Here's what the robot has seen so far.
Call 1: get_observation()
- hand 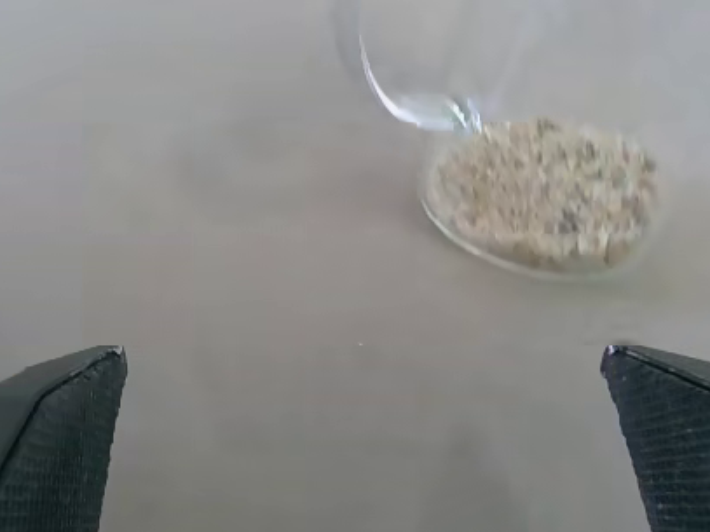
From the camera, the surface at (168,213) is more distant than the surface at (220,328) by 28 millimetres.
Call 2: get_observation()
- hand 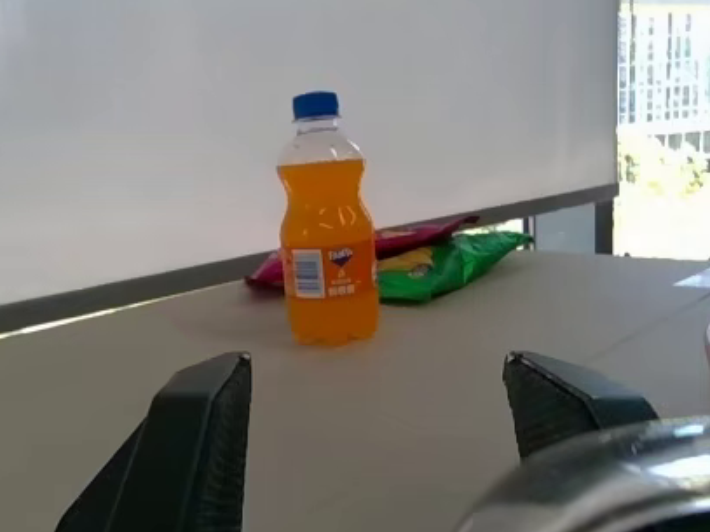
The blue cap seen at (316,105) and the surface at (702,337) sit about 268 millimetres from each other.
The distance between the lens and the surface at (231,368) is 85 millimetres.
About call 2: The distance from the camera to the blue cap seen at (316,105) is 440 millimetres.
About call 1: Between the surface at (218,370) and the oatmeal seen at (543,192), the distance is 102 millimetres.
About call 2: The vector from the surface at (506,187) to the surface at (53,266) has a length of 723 millimetres.
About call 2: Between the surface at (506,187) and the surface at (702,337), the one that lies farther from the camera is the surface at (506,187).
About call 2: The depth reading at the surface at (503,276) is 620 millimetres.
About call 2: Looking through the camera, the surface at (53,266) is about 691 millimetres away.
